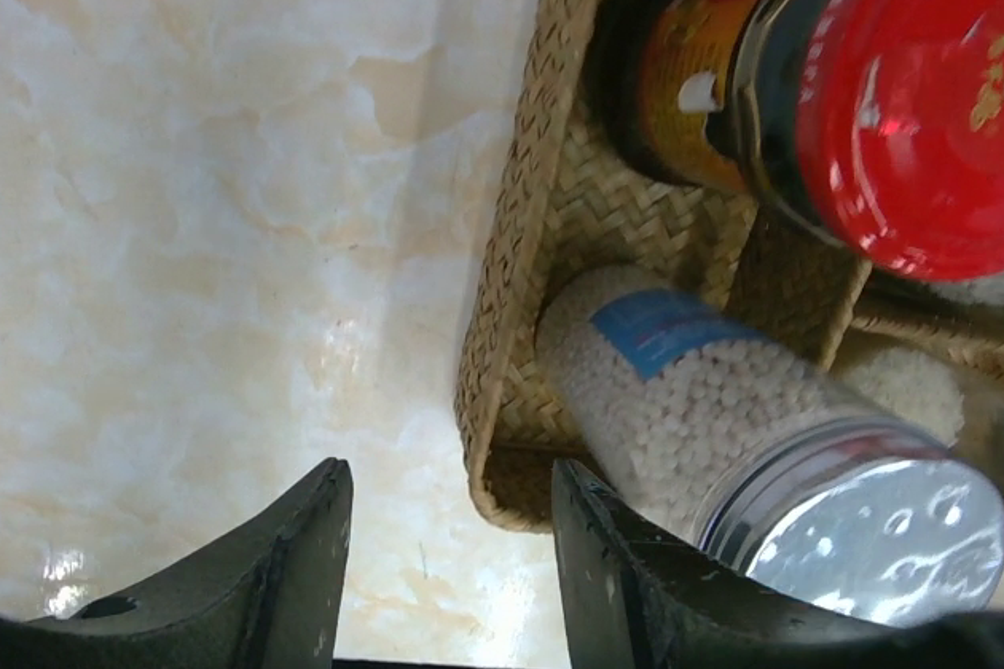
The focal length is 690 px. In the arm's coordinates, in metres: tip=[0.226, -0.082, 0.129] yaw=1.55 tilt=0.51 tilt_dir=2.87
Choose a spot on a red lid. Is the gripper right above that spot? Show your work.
Red lid: pixel (956, 97)
Going straight down, the gripper lands at: (406, 319)
Gap right in the image ≈ 0.077 m
Gap up in the image ≈ 0.075 m
Image right, in the arm's axes = (cos(yaw), sin(yaw)) = (cos(1.55), sin(1.55)) = (0.021, 1.000)
Image up, in the arm's axes = (-sin(yaw), cos(yaw)) = (-1.000, 0.021)
Move = gap right × image right + gap up × image up = 0.077 × (0.021, 1.000) + 0.075 × (-1.000, 0.021) = (-0.073, 0.079) m
Goal = tip + move = (0.226, -0.082) + (-0.073, 0.079) = (0.153, -0.003) m
Length of the move = √((-0.073)² + 0.079²) = 0.108 m
Lined up (within 0.02 m)? 0.108 ≥ 0.02, so no
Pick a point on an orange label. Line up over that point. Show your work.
Orange label: pixel (689, 50)
Going straight down, the gripper lands at: (406, 319)
Gap right in the image ≈ 0.060 m
Gap up in the image ≈ 0.086 m
Image right, in the arm's axes = (cos(yaw), sin(yaw)) = (cos(1.55), sin(1.55)) = (0.021, 1.000)
Image up, in the arm's axes = (-sin(yaw), cos(yaw)) = (-1.000, 0.021)
Move = gap right × image right + gap up × image up = 0.060 × (0.021, 1.000) + 0.086 × (-1.000, 0.021) = (-0.085, 0.062) m
Goal = tip + move = (0.226, -0.082) + (-0.085, 0.062) = (0.141, -0.020) m
Length of the move = √((-0.085)² + 0.062²) = 0.105 m
Lined up already (within 0.02 m)? 0.105 ≥ 0.02, so no
